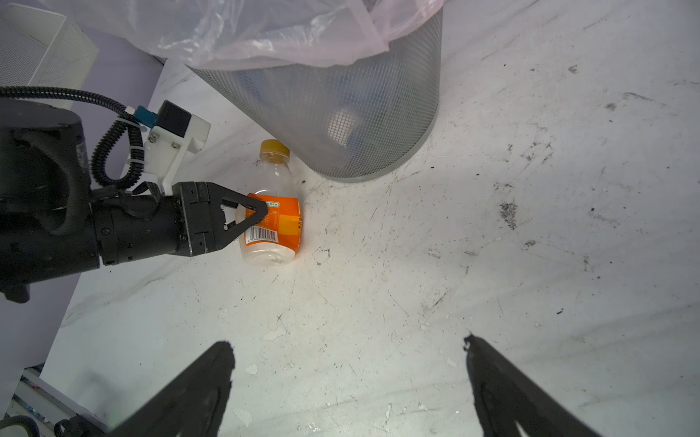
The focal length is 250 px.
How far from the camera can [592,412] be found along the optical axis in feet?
0.627

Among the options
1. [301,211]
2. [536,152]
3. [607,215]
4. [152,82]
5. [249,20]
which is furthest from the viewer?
[152,82]

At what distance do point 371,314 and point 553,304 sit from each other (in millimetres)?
169

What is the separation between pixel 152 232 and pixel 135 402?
30.5cm

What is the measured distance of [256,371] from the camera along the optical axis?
0.989 feet

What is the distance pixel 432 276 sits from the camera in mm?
261

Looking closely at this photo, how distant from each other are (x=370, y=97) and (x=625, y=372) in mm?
284

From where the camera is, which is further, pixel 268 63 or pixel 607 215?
pixel 607 215

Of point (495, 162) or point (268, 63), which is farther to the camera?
point (495, 162)

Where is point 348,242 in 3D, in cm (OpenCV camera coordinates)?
(0.3, 3.6, 30.8)

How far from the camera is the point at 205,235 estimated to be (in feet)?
0.801

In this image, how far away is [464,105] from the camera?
0.306 metres

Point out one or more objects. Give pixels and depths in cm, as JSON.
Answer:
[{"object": "table", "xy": [378, 283], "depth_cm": 28.0}]

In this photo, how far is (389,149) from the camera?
27.0cm

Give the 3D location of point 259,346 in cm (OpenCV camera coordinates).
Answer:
(-10.9, 16.0, 30.9)

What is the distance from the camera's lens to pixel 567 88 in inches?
10.55

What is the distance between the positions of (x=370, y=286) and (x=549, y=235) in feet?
0.602

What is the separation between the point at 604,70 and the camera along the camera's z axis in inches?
10.22
